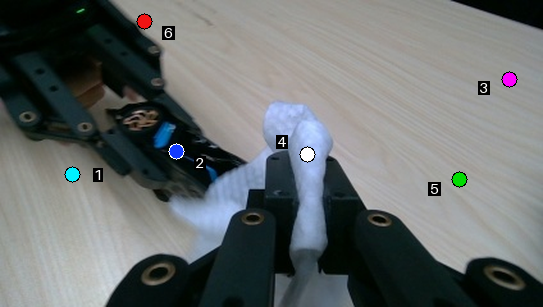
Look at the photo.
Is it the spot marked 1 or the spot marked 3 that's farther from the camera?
The spot marked 3.
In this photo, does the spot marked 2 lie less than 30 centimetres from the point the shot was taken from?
Yes.
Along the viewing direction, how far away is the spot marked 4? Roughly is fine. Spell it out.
Nine centimetres.
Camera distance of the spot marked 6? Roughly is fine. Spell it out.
Thirty-six centimetres.
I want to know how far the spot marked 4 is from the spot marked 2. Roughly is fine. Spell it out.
Eight centimetres.
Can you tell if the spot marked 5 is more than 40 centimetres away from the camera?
No.
